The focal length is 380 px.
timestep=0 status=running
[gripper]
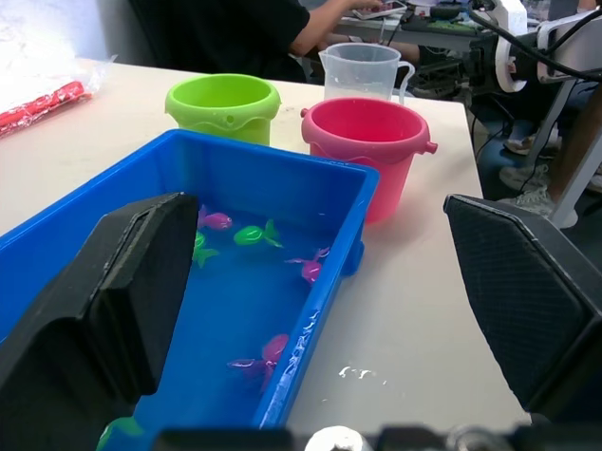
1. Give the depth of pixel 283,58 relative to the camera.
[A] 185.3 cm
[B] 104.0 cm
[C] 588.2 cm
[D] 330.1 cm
[B] 104.0 cm
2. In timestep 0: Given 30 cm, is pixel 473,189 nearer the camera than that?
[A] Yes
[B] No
[B] No
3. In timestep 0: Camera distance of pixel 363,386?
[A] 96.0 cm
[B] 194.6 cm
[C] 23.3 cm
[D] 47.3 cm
[C] 23.3 cm
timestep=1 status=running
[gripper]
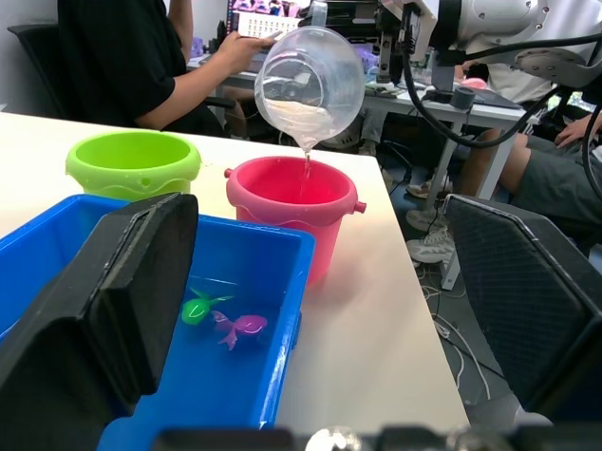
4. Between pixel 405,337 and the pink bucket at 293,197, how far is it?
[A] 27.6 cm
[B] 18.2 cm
[B] 18.2 cm
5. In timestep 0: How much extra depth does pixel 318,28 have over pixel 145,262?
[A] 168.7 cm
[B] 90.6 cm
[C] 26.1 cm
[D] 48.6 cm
[B] 90.6 cm
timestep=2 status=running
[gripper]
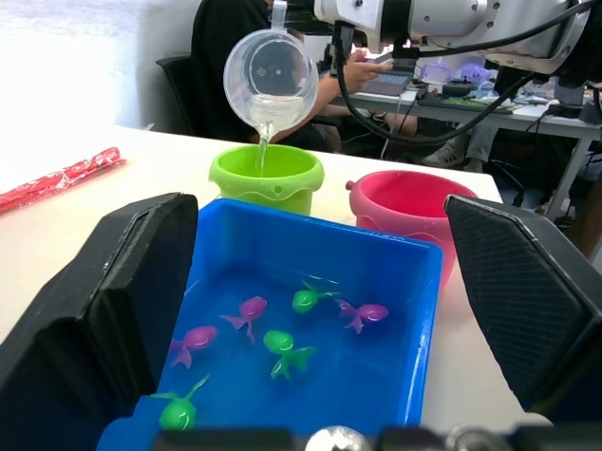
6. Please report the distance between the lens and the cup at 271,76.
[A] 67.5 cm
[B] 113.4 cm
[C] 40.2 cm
[C] 40.2 cm
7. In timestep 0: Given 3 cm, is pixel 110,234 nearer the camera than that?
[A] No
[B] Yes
[A] No
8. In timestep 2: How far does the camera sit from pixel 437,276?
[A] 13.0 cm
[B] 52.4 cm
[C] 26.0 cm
[C] 26.0 cm
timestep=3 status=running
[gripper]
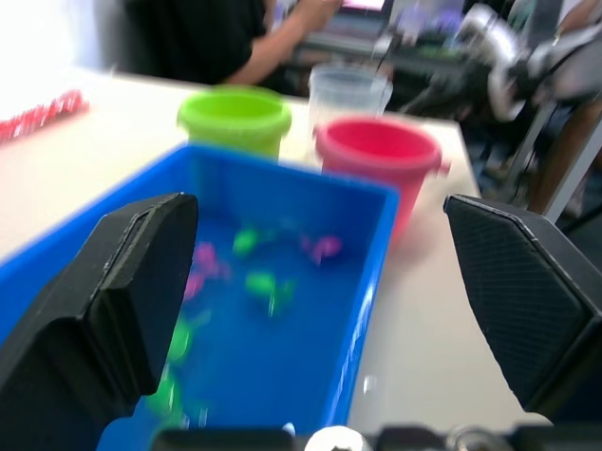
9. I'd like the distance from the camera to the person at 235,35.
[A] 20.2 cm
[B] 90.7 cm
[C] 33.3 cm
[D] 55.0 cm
[B] 90.7 cm
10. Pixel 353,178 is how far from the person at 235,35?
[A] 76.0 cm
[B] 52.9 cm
[A] 76.0 cm
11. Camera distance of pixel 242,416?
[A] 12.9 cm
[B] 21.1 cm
[B] 21.1 cm
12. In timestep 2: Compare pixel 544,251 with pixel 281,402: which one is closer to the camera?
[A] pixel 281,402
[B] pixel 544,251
[B] pixel 544,251
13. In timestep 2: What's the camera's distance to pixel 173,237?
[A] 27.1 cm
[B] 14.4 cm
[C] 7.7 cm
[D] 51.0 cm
[C] 7.7 cm
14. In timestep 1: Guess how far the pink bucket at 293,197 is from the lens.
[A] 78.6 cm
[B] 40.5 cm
[B] 40.5 cm
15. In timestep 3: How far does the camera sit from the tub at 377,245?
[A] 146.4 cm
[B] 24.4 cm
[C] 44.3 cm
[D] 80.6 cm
[B] 24.4 cm
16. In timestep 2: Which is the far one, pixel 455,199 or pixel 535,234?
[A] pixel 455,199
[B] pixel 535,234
[A] pixel 455,199
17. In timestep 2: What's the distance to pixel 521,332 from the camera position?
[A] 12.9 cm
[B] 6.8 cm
[B] 6.8 cm
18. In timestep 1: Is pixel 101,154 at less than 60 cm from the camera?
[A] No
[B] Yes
[B] Yes
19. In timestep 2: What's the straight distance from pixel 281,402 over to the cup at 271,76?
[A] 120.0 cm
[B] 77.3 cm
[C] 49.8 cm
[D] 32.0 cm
[D] 32.0 cm
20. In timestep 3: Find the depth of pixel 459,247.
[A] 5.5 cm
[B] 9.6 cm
[B] 9.6 cm
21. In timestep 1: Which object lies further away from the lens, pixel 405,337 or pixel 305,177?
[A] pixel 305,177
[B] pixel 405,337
[A] pixel 305,177
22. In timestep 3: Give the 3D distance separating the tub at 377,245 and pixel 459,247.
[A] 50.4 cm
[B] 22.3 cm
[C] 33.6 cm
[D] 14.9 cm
[D] 14.9 cm
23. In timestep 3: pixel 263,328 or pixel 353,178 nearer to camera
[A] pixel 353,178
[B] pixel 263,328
[B] pixel 263,328
